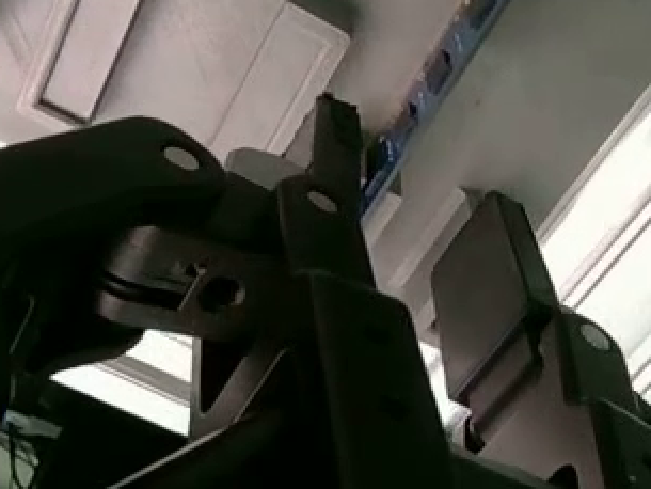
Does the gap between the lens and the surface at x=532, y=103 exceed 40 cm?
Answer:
no
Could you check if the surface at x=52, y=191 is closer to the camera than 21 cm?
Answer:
yes
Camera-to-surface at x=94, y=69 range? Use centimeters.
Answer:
around 20.6 cm
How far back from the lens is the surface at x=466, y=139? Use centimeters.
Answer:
around 22.1 cm
